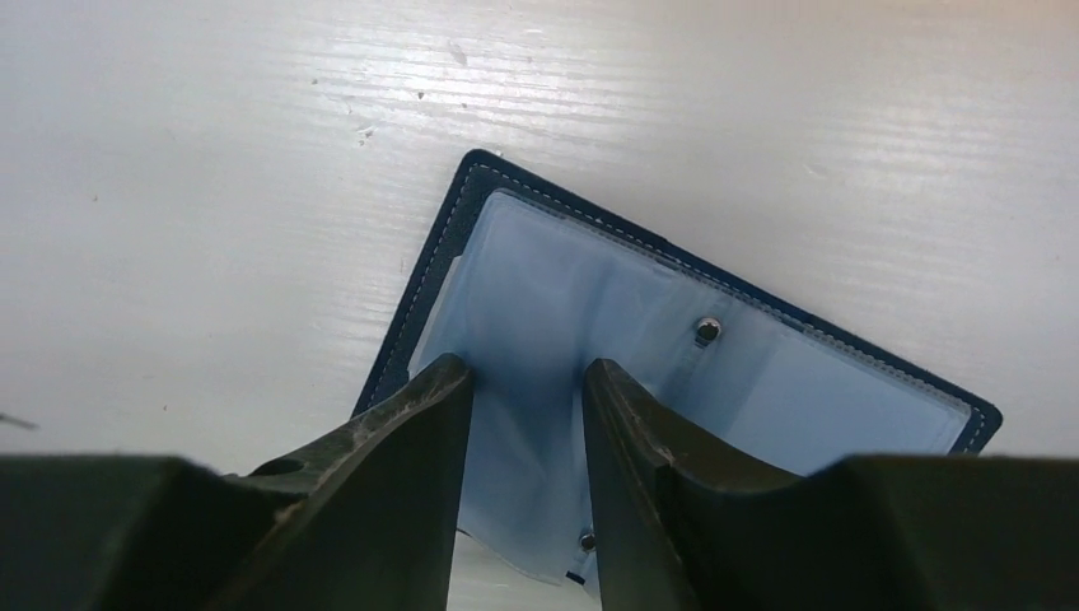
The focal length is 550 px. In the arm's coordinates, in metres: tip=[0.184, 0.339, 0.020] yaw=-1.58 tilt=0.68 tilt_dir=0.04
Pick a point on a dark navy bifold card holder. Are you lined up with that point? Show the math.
Dark navy bifold card holder: at (549, 289)
Going straight down, the gripper lands at: (526, 370)
Offset right in the image ≈ 0.006 m
Offset up in the image ≈ 0.023 m
Image right, in the arm's axes = (cos(yaw), sin(yaw)) = (cos(-1.58), sin(-1.58)) = (-0.009, -1.000)
Image up, in the arm's axes = (-sin(yaw), cos(yaw)) = (1.000, -0.009)
Move = offset right · image right + offset up · image up = 0.006 · (-0.009, -1.000) + 0.023 · (1.000, -0.009) = (0.023, -0.006) m
Goal = tip + move = (0.184, 0.339) + (0.023, -0.006) = (0.207, 0.333) m
Distance to move = √(0.023² + (-0.006)²) = 0.024 m
Lined up (within 0.02 m)? 0.024 ≥ 0.02, so no
